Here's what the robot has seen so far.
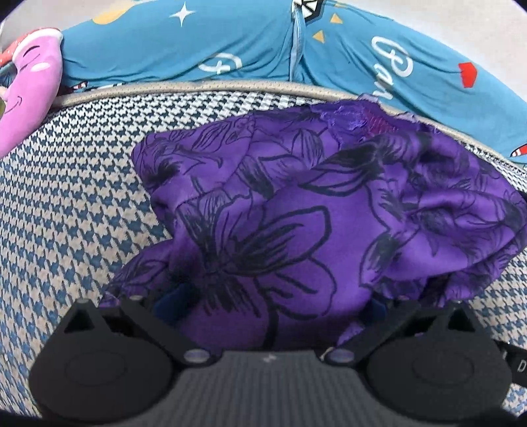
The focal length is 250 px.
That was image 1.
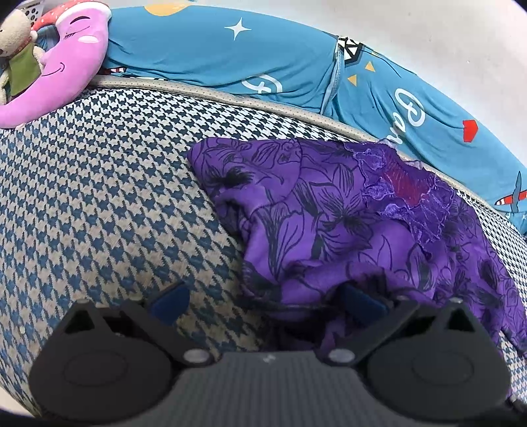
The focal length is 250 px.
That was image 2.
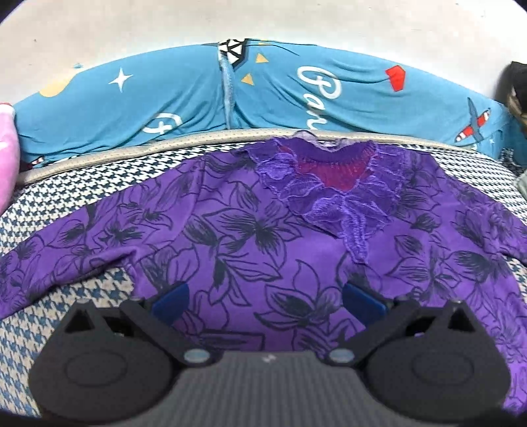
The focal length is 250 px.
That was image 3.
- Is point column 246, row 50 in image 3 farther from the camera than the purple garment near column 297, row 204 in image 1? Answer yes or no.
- Yes
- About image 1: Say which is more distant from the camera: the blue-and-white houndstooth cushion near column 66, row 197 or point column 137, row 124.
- Point column 137, row 124
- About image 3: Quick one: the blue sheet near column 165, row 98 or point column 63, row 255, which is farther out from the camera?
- The blue sheet near column 165, row 98
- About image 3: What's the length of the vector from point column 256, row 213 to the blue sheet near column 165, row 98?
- About 27.9 cm
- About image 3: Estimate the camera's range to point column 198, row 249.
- About 23.7 cm
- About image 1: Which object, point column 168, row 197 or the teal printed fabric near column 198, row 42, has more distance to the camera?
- The teal printed fabric near column 198, row 42
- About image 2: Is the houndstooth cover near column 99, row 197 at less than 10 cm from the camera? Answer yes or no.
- No
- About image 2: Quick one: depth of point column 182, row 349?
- About 6.3 cm
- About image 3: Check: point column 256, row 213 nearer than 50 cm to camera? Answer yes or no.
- Yes
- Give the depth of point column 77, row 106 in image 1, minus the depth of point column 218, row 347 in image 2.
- 13.7 cm
